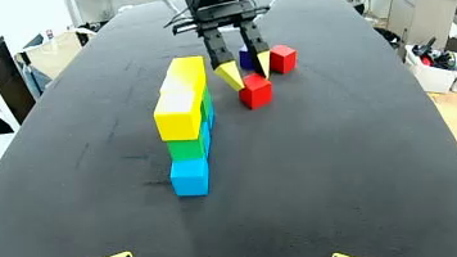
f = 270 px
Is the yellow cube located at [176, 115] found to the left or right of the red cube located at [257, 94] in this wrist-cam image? left
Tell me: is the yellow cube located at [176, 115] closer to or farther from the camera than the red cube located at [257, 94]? closer
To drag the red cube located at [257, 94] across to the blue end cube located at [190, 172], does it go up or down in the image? down
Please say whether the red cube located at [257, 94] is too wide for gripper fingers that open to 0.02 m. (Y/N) Y
